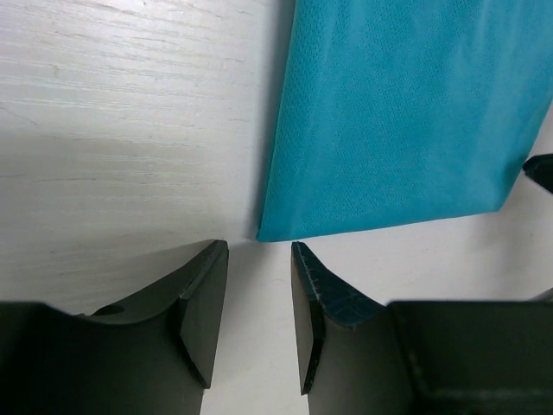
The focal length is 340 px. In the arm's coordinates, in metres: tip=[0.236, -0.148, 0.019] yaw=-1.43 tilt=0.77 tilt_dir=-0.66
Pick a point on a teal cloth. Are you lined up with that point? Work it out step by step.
Teal cloth: at (416, 101)
Going straight down, the gripper lands at: (247, 241)
Error right in the image ≈ 0.104 m
Error up in the image ≈ 0.058 m
Image right, in the arm's axes = (cos(yaw), sin(yaw)) = (cos(-1.43), sin(-1.43)) = (0.140, -0.990)
Image up, in the arm's axes = (-sin(yaw), cos(yaw)) = (0.990, 0.140)
Move = error right * image right + error up * image up = 0.104 * (0.140, -0.990) + 0.058 * (0.990, 0.140) = (0.072, -0.095) m
Target = tip + move = (0.236, -0.148) + (0.072, -0.095) = (0.308, -0.243) m
Length of the move = sqrt(0.072^2 + (-0.095)^2) = 0.119 m
Lined up (within 0.02 m)? 0.119 >= 0.02, so no
